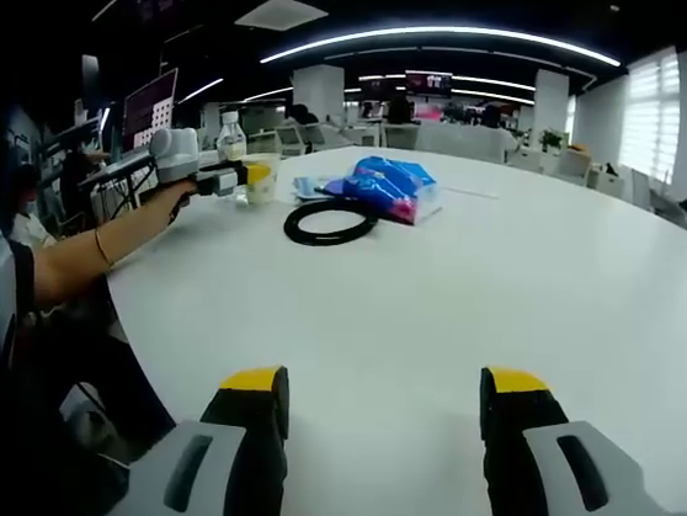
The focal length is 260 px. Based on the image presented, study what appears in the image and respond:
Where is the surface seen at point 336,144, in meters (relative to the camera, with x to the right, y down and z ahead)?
(-0.118, -1.450, 3.137)

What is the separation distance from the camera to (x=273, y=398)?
0.277 feet

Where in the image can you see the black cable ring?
(329, 222)

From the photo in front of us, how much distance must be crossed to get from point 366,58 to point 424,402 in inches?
256.00

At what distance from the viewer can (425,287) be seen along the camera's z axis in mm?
227

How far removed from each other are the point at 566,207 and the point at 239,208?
724 mm

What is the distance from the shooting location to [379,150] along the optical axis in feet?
3.52

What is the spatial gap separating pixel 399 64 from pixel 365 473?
6351 mm

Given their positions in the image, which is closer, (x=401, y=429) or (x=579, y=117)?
(x=401, y=429)

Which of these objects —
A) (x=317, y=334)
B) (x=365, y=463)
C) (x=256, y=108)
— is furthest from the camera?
(x=256, y=108)

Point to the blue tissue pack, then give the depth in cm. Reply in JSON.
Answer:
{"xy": [388, 186], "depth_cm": 36.3}

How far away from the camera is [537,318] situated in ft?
0.57

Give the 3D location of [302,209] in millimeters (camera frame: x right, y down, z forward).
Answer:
(-62, -71, 382)

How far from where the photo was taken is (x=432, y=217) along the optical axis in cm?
37.2

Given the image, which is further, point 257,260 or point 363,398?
point 257,260

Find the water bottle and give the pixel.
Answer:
(230,142)

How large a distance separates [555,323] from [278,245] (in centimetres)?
30.5

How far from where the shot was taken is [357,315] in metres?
0.20

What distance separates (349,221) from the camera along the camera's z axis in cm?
36.3

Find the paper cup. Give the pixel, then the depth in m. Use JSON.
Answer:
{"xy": [262, 192], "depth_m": 0.432}

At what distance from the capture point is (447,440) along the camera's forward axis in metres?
0.11
